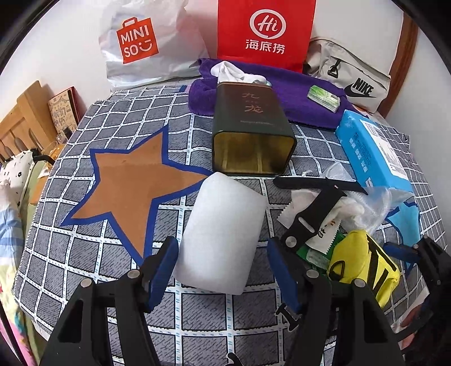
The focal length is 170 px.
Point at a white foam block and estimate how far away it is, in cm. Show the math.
Pixel: (223, 234)
Opposite edges: (187, 223), (257, 246)
Span in pixels = sqrt((257 - 187)**2 + (246 - 223)**2) = 74 px
Real span ~ 4.9 cm
Depth = focal length * real span / span in pixels = 170 * 4.9 / 74 = 11.3 cm
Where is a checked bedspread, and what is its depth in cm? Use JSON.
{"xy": [113, 118], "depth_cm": 24.6}
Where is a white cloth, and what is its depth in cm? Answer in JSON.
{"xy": [228, 70], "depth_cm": 26.7}
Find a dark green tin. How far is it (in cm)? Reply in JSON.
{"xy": [251, 132], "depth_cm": 14.2}
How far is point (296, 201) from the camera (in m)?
0.164
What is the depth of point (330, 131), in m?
0.258
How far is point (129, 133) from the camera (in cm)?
22.5
